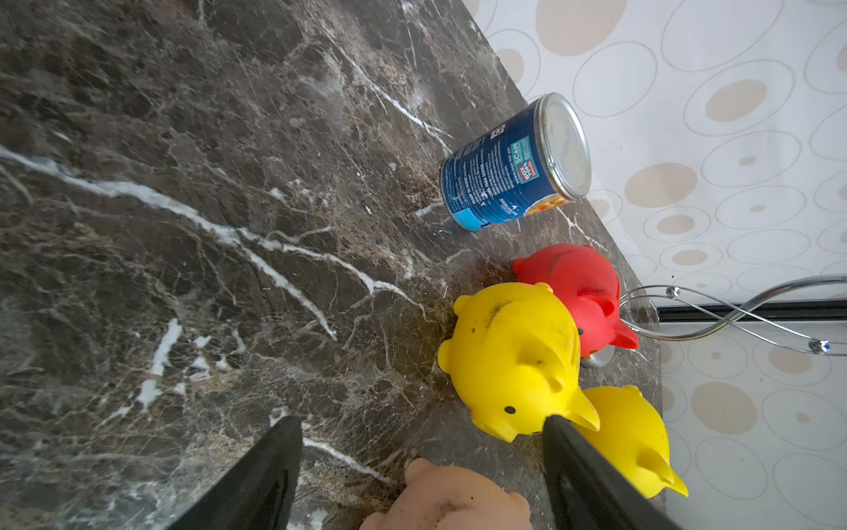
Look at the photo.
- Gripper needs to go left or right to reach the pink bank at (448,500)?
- Right
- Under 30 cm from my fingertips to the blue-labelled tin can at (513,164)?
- Yes
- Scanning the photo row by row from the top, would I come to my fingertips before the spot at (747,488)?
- Yes
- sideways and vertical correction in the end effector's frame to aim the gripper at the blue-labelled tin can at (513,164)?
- Right: 0.076 m, then up: 0.047 m
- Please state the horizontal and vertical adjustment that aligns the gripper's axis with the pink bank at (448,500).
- Right: 0.017 m, then down: 0.110 m
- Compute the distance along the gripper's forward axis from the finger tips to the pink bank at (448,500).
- About 0.036 m
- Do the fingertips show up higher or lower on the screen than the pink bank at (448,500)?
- Higher
